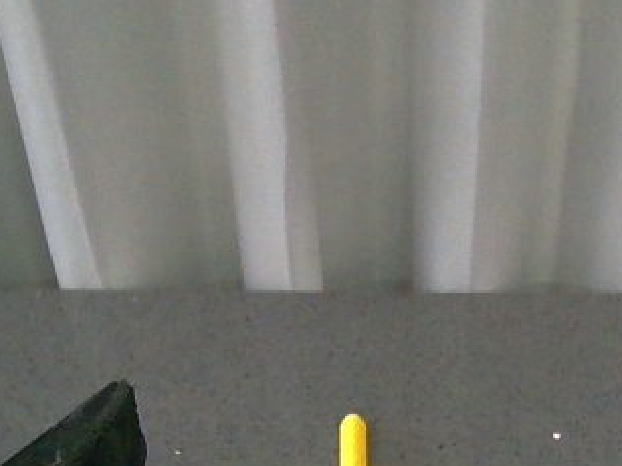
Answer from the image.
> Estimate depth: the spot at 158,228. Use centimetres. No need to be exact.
That's 69 centimetres.
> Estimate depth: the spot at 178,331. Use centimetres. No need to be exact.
That's 63 centimetres.
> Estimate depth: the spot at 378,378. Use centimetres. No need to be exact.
That's 56 centimetres.
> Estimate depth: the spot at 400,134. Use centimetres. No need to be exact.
That's 63 centimetres.
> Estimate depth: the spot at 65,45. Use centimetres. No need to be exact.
That's 58 centimetres.
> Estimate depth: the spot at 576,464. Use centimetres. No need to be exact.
That's 47 centimetres.
